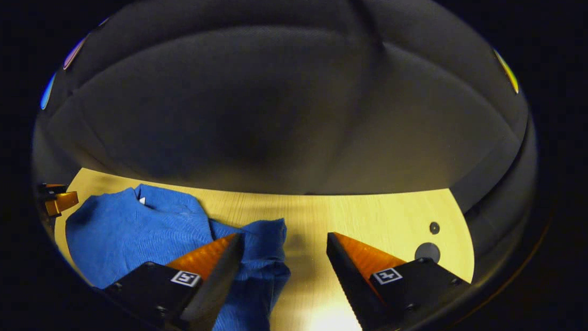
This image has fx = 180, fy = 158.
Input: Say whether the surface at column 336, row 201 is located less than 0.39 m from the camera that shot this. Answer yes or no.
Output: yes
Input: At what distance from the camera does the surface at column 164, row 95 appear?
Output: approx. 0.099 m
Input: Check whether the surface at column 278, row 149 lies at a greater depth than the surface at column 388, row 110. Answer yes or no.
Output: yes
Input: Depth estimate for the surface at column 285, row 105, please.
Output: approx. 0.123 m
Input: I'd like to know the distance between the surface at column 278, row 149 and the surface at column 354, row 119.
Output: approx. 0.079 m
